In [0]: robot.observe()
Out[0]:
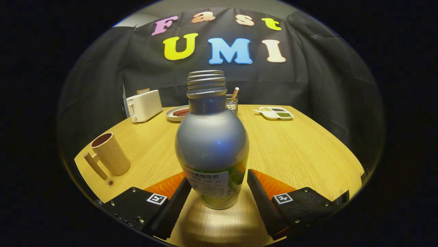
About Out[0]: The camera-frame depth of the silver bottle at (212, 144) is 7.3 centimeters.
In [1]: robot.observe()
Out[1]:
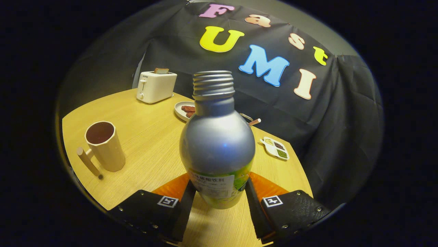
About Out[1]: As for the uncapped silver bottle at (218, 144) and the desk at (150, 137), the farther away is the desk.
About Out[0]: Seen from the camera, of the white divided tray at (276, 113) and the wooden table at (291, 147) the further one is the white divided tray.
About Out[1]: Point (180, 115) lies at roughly 41.9 centimeters from the camera.
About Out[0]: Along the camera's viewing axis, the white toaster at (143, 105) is 47.7 centimeters out.
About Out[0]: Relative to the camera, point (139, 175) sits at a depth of 17.8 centimeters.
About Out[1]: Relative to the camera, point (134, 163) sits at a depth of 19.2 centimeters.
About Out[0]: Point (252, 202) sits 12.4 centimeters from the camera.
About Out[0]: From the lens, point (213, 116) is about 7.9 centimeters away.
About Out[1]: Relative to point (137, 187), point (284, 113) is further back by 56.3 centimeters.
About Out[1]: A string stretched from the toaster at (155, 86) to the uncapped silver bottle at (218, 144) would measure 52.0 centimeters.
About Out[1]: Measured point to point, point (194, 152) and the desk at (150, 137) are 29.2 centimeters apart.
